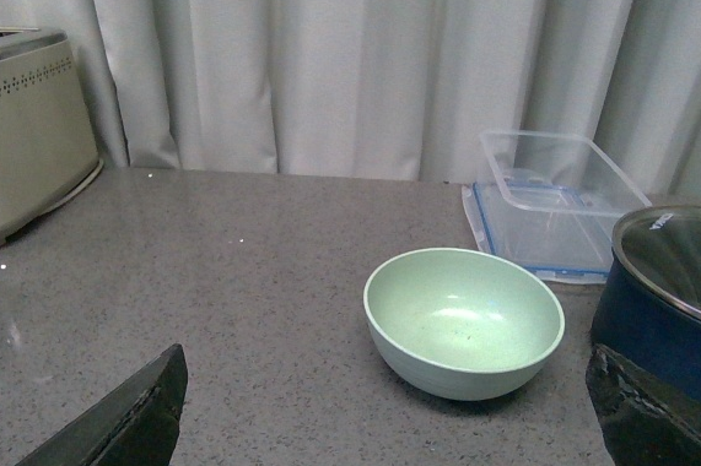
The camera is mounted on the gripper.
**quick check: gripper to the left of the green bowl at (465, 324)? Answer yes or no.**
yes

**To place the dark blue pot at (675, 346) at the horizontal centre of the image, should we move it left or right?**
left

